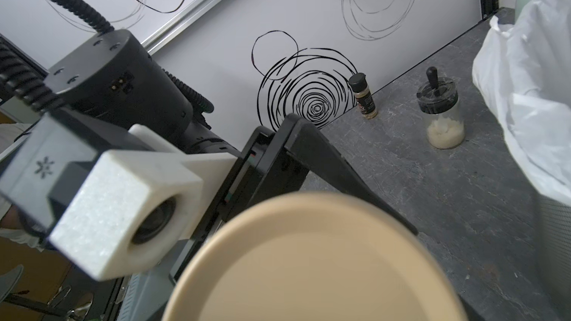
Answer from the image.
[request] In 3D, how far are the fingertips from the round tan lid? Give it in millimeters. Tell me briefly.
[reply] The round tan lid is 37 millimeters away.
